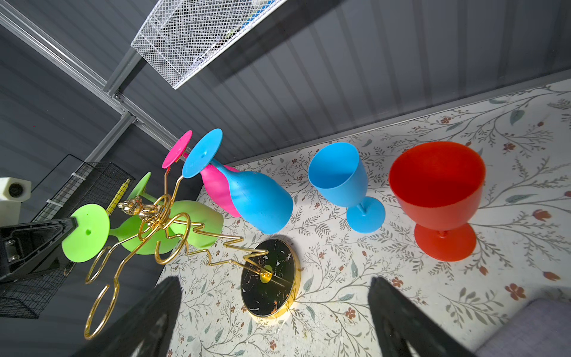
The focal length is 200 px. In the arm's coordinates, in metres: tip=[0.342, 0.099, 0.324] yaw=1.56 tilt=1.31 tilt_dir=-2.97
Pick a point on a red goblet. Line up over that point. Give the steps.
Red goblet: at (437, 175)
Spot straight below the gripper: (397, 352)
Error right in the image ≈ 0.131 m
Error up in the image ≈ 0.145 m
Image right, in the arm's axes = (cos(yaw), sin(yaw)) = (cos(1.56), sin(1.56)) = (0.011, 1.000)
Image up, in the arm's axes = (-sin(yaw), cos(yaw)) = (-1.000, 0.011)
Move = error right × image right + error up × image up = 0.131 × (0.011, 1.000) + 0.145 × (-1.000, 0.011) = (-0.144, 0.133) m
New position = tip + move = (0.342, 0.099) + (-0.144, 0.133) = (0.198, 0.232) m
Length of the move = √((-0.144)² + 0.133²) = 0.196 m
Lined up already (within 0.02 m)? 0.196 ≥ 0.02, so no
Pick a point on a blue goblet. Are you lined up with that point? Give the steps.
Blue goblet: at (336, 171)
Spot straight below the gripper: (397, 352)
Error right in the image ≈ 0.013 m (as if seen from straight overhead; perspective puts the point's pixel left of the landing spot)
Error up in the image ≈ 0.226 m
Image right, in the arm's axes = (cos(yaw), sin(yaw)) = (cos(1.56), sin(1.56)) = (0.011, 1.000)
Image up, in the arm's axes = (-sin(yaw), cos(yaw)) = (-1.000, 0.011)
Move = error right × image right + error up × image up = 0.013 × (0.011, 1.000) + 0.226 × (-1.000, 0.011) = (-0.226, 0.015) m
New position = tip + move = (0.342, 0.099) + (-0.226, 0.015) = (0.116, 0.114) m
Length of the move = √((-0.226)² + 0.015²) = 0.226 m
Lined up (within 0.02 m)? 0.226 ≥ 0.02, so no
